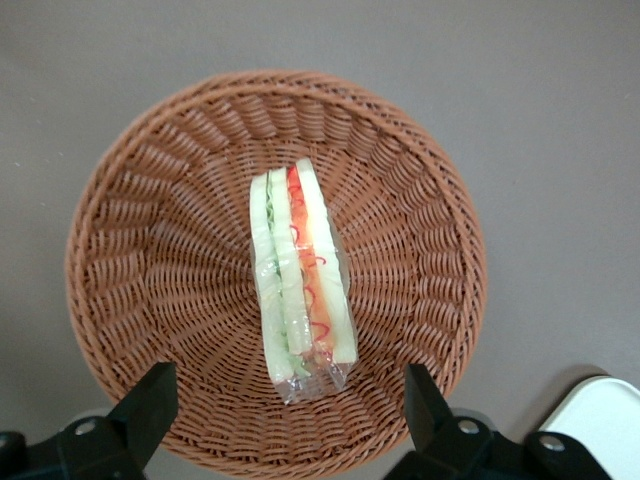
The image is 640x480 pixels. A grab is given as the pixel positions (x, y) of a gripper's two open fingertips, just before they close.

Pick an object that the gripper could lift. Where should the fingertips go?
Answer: [[230, 297], [375, 273]]

